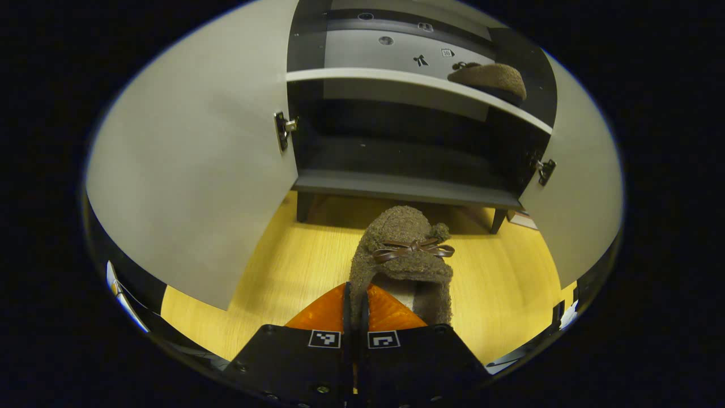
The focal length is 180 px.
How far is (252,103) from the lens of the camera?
126mm

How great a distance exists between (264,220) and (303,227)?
16.3cm

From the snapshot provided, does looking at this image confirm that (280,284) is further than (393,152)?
No

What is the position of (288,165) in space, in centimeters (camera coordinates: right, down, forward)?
(-10.3, -6.8, 23.6)

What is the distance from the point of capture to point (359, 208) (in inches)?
15.40

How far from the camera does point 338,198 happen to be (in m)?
0.414

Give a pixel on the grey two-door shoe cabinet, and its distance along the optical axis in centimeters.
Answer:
[396,181], 28.1 centimeters

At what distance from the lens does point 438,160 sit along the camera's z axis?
0.358m

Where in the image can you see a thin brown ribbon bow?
(414, 247)

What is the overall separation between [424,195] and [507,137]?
31.5 centimetres

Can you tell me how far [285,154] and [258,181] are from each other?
0.240 ft

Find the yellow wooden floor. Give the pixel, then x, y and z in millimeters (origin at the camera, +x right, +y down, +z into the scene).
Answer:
(283,272), at (-132, 125, 270)

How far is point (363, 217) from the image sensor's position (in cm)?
37.4

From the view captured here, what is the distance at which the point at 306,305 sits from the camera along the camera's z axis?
229 millimetres

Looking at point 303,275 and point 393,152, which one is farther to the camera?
point 393,152

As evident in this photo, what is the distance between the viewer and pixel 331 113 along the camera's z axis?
0.414 m

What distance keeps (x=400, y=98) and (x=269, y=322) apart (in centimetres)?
60.3

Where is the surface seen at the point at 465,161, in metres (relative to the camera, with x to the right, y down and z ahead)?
(0.250, -0.125, 0.367)

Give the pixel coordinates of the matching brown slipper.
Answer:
(490, 79)

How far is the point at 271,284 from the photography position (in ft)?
0.821

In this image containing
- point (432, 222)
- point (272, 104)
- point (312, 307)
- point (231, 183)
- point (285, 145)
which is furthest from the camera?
point (432, 222)
